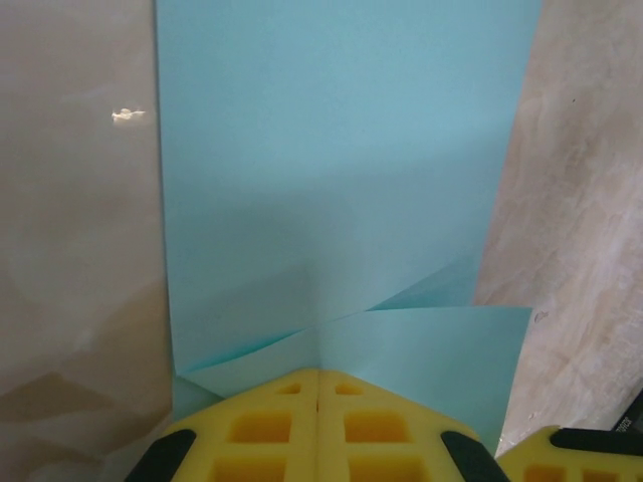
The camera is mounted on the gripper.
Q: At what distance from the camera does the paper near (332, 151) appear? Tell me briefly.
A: 3.0 inches from the camera.
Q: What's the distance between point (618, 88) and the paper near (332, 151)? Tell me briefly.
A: 5.6 inches or so.
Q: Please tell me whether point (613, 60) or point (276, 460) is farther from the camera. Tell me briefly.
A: That would be point (613, 60).
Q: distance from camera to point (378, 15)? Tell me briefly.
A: Somewhere near 2.9 inches.
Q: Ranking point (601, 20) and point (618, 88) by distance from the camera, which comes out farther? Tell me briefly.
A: It would be point (618, 88).
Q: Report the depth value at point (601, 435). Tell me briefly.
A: 3.5 inches or so.
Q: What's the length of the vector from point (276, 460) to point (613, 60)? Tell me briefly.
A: Somewhere around 6.7 inches.
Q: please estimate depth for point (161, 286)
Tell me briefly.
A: Approximately 2.5 inches.
